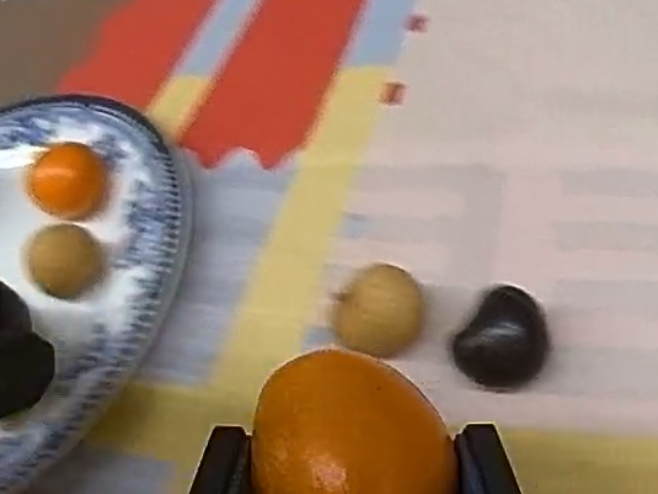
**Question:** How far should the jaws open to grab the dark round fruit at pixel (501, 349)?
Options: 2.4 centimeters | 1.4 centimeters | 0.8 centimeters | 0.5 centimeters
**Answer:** 2.4 centimeters

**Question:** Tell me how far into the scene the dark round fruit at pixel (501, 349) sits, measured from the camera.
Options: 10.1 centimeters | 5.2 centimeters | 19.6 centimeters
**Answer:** 19.6 centimeters

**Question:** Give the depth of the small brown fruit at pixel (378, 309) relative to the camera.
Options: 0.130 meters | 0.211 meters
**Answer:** 0.211 meters

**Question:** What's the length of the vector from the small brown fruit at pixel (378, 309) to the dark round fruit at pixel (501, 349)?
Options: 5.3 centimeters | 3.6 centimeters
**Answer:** 3.6 centimeters

